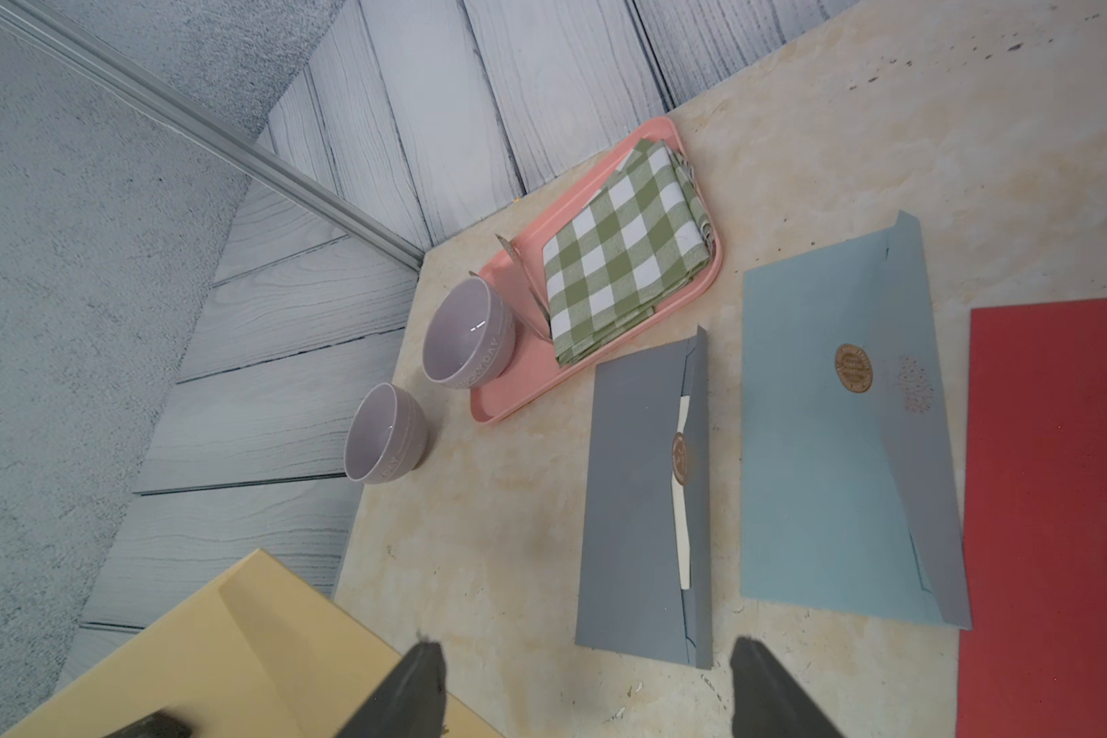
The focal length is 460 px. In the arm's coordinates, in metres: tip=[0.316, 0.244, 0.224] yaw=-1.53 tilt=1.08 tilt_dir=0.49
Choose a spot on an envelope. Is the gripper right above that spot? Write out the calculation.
Envelope: at (849, 472)
Spot straight below the gripper: (844, 643)
Gap right in the picture ≈ 0.020 m
Gap up in the picture ≈ 0.082 m
Picture right, in the arm's axes = (cos(yaw), sin(yaw)) = (cos(-1.53), sin(-1.53)) = (0.041, -0.999)
Picture up, in the arm's axes = (-sin(yaw), cos(yaw)) = (0.999, 0.041)
Move = gap right · picture right + gap up · picture up = 0.020 · (0.041, -0.999) + 0.082 · (0.999, 0.041) = (0.083, -0.017) m
New position = tip + move = (0.316, 0.244) + (0.083, -0.017) = (0.399, 0.227) m
Distance to move = √(0.083² + (-0.017)²) = 0.085 m
Lined up (within 0.02 m)? 0.085 ≥ 0.02, so no
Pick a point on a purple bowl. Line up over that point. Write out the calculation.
Purple bowl: at (456, 345)
Spot straight below the gripper: (844, 643)
Gap right in the picture ≈ -0.323 m
Gap up in the picture ≈ 0.267 m
Picture right, in the arm's axes = (cos(yaw), sin(yaw)) = (cos(-1.53), sin(-1.53)) = (0.041, -0.999)
Picture up, in the arm's axes = (-sin(yaw), cos(yaw)) = (0.999, 0.041)
Move = gap right · picture right + gap up · picture up = -0.323 · (0.041, -0.999) + 0.267 · (0.999, 0.041) = (0.253, 0.334) m
New position = tip + move = (0.316, 0.244) + (0.253, 0.334) = (0.569, 0.578) m
Distance to move = √(0.253² + 0.334²) = 0.419 m
Lined up already (within 0.02 m)? 0.419 ≥ 0.02, so no
